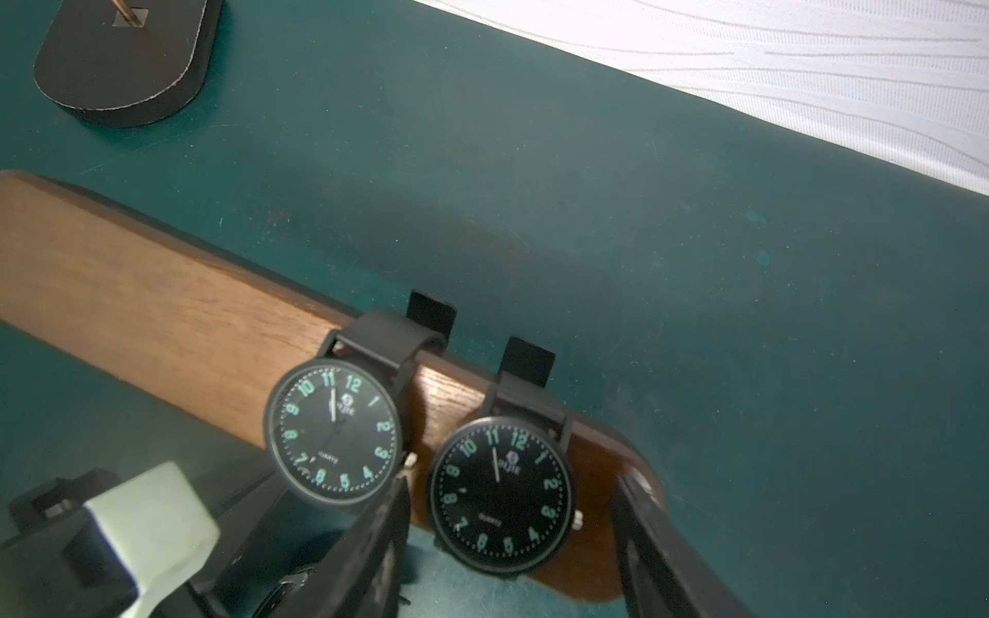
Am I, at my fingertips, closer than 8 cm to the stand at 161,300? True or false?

False

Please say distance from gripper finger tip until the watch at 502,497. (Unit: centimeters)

0.3 cm

